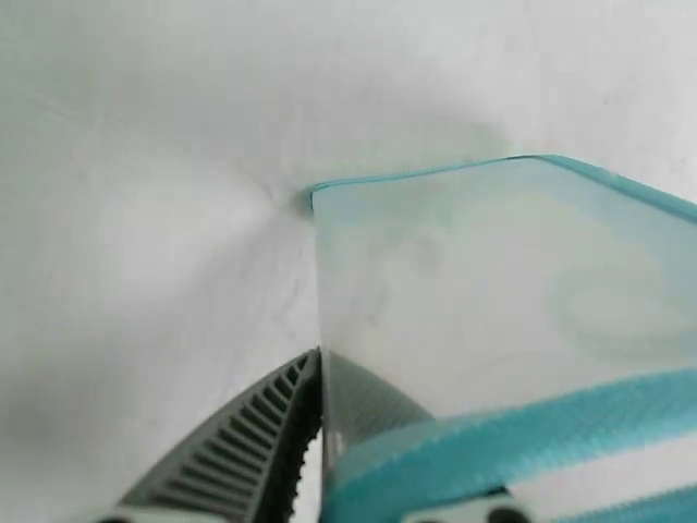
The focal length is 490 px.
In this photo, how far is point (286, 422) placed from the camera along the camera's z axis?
0.11 m

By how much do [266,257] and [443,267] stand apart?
0.10m

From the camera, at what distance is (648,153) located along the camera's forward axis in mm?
285

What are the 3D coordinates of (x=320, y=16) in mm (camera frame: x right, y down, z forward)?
(-16, -138, 278)

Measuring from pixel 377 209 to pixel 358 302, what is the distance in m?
0.05

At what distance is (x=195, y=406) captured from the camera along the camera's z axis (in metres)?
0.27

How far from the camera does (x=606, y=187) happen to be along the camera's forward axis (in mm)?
261

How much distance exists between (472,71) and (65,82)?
0.23 meters

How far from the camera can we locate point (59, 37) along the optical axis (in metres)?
0.27

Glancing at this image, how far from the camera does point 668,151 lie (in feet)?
0.94

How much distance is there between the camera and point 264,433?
0.332ft

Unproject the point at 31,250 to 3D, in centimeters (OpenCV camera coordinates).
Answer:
(-17.3, -0.7, 26.9)

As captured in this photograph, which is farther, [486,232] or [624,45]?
[624,45]

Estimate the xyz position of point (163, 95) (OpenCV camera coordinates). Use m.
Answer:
(-0.103, -0.092, 0.273)

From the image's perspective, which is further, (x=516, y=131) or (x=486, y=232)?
(x=516, y=131)

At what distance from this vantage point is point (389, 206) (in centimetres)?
24.7

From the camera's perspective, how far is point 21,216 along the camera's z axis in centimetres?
26.9

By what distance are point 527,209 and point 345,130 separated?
0.11 metres

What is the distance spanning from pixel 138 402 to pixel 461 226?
7.76 inches

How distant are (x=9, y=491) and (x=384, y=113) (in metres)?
0.29
